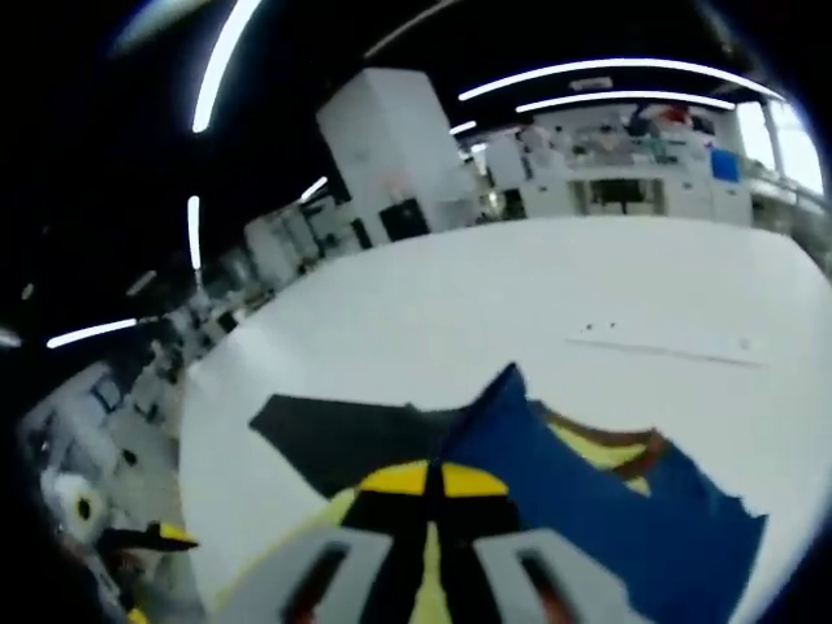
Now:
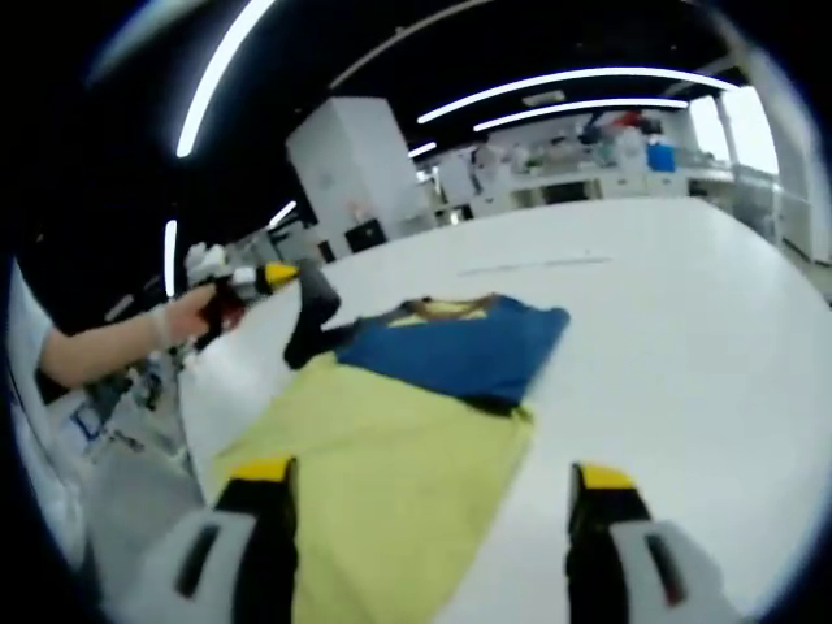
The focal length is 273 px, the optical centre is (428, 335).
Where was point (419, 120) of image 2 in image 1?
[460, 97]
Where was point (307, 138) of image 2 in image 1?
[339, 111]
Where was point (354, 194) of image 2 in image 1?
[390, 171]
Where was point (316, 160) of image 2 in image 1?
[349, 135]
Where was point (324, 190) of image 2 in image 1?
[358, 166]
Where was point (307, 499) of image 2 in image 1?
out of view
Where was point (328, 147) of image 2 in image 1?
[362, 121]
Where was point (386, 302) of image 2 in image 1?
[456, 372]
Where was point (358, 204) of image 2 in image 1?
[394, 182]
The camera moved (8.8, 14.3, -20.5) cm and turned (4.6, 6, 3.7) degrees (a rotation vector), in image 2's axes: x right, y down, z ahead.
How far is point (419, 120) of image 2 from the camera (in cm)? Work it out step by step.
Same point in image 1: (460, 97)
Lens distortion: too large to triangulate
Depth by eye ≈ 403.0 cm
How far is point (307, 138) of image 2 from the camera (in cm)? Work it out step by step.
Same point in image 1: (339, 111)
Lens distortion: too large to triangulate
Depth by eye ≈ 241.6 cm
